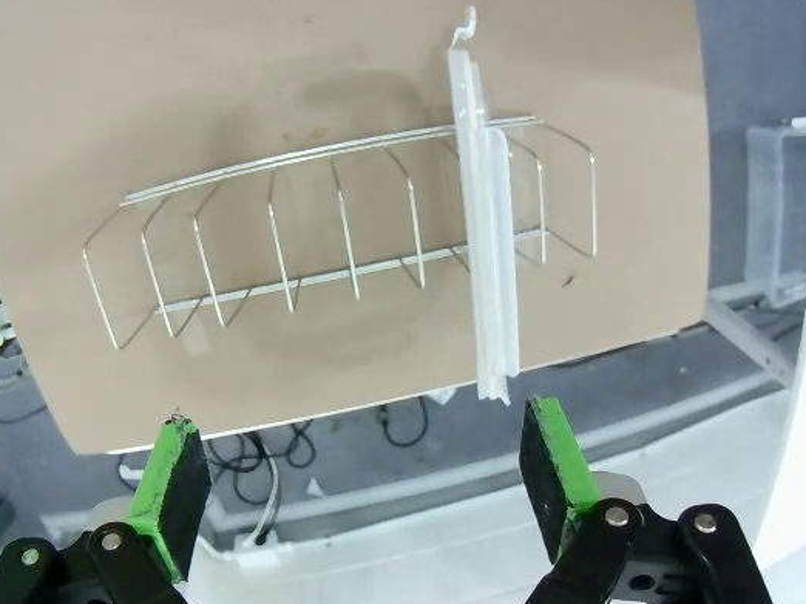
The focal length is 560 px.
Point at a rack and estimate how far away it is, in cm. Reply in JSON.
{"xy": [227, 303], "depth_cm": 41.1}
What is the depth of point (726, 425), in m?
1.677
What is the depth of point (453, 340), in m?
0.437
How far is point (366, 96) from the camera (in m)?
0.368
